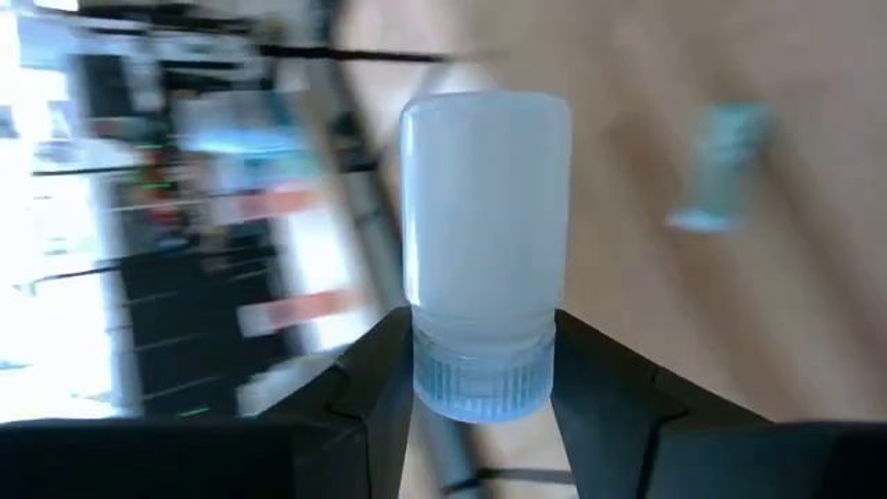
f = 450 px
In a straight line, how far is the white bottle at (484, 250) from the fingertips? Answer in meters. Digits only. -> 0.029
